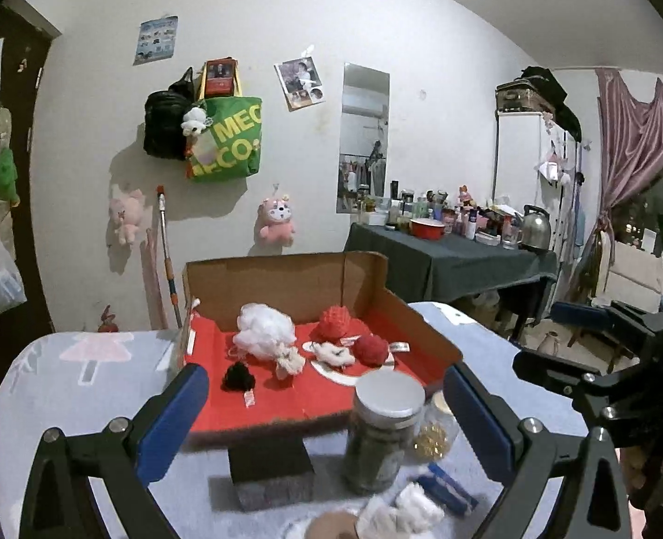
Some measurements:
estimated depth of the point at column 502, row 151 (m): 1.76
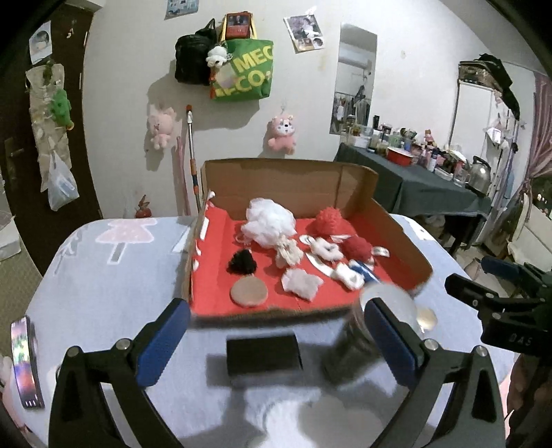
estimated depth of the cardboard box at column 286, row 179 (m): 0.42
